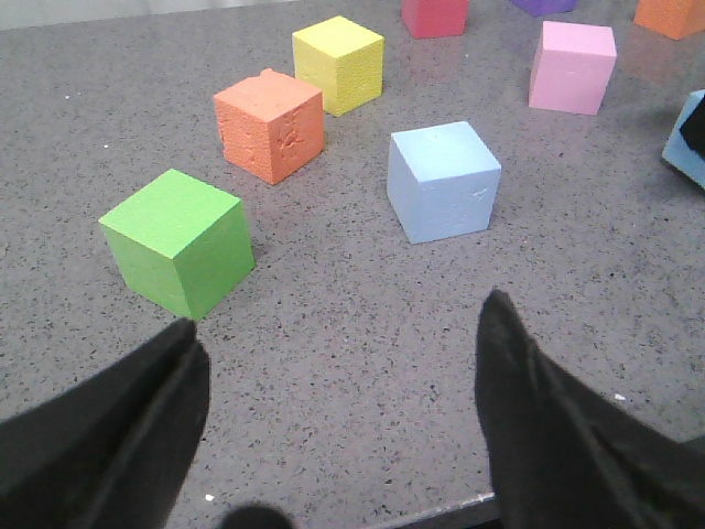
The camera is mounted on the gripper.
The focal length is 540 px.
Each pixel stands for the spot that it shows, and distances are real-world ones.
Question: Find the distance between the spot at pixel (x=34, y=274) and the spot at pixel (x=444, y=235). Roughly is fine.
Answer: 0.28 m.

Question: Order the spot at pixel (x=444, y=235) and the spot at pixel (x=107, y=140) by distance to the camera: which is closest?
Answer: The spot at pixel (x=444, y=235).

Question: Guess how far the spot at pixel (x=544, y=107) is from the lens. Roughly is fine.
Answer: 0.52 m.

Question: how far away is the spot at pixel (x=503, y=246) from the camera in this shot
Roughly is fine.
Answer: 0.39 m.

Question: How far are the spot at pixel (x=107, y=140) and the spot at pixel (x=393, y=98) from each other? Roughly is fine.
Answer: 0.27 m.

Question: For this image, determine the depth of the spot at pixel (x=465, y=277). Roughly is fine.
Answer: 0.37 m.

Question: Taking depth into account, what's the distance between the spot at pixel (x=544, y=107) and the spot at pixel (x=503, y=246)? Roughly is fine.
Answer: 0.20 m.

